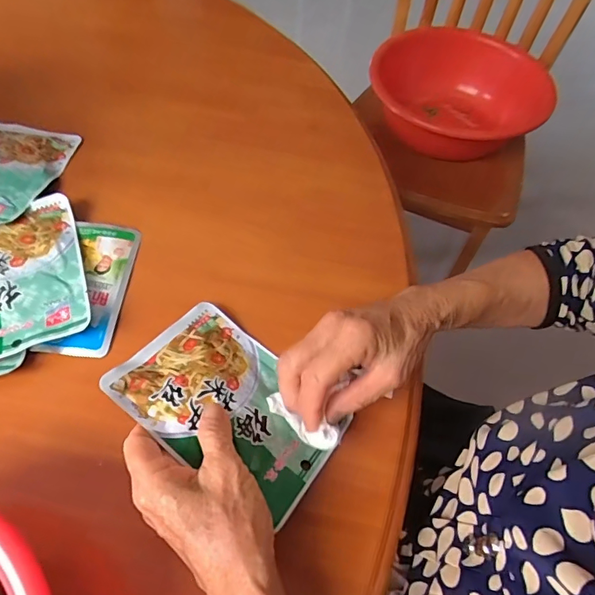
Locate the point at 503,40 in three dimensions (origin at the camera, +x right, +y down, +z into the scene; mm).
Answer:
(459, -572, 998)

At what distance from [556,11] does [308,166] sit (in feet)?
2.657

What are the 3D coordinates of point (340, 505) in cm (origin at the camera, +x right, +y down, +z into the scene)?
(3.0, 14.2, 30.7)

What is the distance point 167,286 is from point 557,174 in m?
1.677

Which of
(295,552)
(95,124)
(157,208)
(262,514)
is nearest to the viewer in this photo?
(262,514)

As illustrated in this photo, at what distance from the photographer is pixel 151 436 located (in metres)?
0.284

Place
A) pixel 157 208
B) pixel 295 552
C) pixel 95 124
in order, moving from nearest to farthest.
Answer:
1. pixel 295 552
2. pixel 157 208
3. pixel 95 124

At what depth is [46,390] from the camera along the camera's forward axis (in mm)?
338

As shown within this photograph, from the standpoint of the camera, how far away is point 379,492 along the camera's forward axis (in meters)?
0.314

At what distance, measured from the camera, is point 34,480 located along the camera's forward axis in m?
0.302

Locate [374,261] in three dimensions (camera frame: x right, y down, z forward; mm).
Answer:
(71, -33, 416)

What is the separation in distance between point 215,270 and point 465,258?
0.787 meters

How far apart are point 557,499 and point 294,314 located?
22.1cm

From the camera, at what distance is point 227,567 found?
22.5cm

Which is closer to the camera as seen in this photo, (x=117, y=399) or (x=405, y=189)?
(x=117, y=399)

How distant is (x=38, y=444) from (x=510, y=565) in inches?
12.21

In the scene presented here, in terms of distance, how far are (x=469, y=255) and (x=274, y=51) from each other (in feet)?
2.141

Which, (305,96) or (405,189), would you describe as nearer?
(305,96)

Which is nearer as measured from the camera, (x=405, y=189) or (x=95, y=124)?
(x=95, y=124)

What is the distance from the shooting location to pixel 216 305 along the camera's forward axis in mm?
373

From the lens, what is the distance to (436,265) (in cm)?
135.5

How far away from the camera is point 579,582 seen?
0.649ft

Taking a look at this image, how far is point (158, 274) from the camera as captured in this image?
395 millimetres
